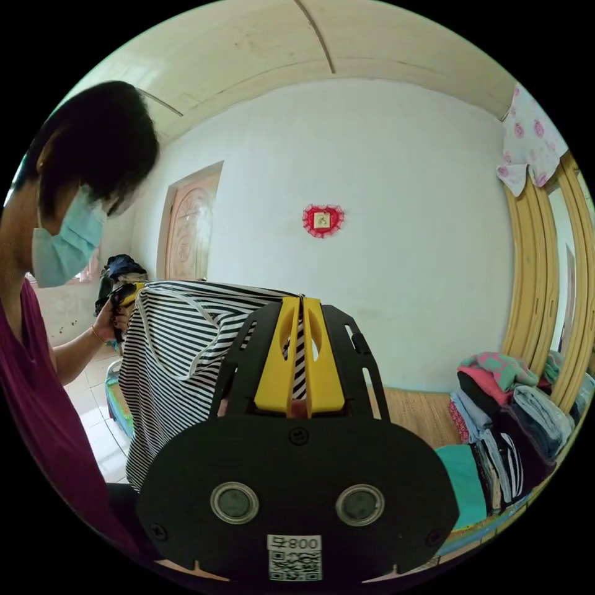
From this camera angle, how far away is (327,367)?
0.236 feet

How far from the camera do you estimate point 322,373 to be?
70 millimetres

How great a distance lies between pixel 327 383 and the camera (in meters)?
0.07

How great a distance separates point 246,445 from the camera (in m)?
0.04

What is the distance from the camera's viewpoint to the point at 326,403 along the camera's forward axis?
60 millimetres

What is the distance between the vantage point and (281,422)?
49 mm

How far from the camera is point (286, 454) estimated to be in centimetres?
4.0

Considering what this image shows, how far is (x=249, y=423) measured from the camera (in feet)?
0.16

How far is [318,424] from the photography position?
4.8 centimetres
